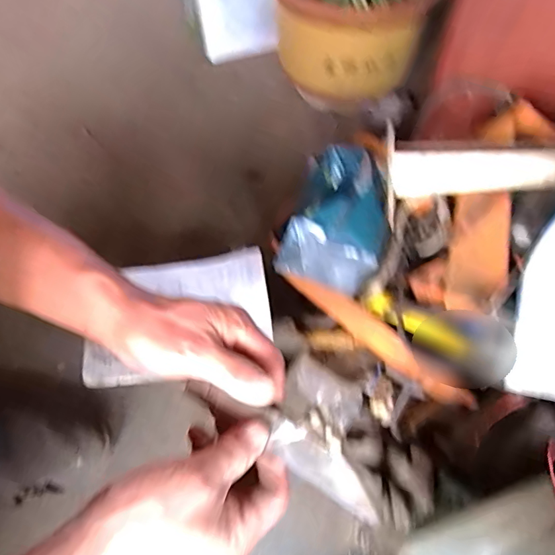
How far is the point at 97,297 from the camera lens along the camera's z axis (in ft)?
1.041

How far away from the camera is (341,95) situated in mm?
805

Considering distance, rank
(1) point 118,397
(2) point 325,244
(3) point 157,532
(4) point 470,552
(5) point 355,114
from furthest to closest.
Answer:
(5) point 355,114, (1) point 118,397, (2) point 325,244, (4) point 470,552, (3) point 157,532

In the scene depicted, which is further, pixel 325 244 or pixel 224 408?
pixel 325 244

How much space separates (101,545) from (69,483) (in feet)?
0.954

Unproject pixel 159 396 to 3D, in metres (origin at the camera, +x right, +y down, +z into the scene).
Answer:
(-0.150, 0.152, 0.588)

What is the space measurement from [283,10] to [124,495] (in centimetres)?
69.5

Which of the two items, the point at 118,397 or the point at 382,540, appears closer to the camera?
the point at 382,540

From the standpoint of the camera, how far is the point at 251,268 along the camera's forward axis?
56.4cm

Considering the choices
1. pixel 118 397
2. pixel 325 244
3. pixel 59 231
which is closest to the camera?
pixel 59 231

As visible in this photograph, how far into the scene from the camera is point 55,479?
1.604 feet

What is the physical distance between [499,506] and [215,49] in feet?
2.833

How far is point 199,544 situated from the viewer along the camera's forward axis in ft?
0.848

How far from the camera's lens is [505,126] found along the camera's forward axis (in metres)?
0.504

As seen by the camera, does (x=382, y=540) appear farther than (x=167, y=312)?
Yes

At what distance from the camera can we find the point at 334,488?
282 millimetres

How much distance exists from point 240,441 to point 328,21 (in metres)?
0.612

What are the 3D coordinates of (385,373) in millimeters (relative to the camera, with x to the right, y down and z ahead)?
(129, 117, 562)

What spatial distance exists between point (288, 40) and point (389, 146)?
435 mm

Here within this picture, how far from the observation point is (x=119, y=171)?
85.9 centimetres

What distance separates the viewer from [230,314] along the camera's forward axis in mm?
322

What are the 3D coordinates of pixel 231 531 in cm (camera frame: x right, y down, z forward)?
(-2.7, 14.9, 26.3)

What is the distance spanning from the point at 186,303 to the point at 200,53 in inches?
29.67
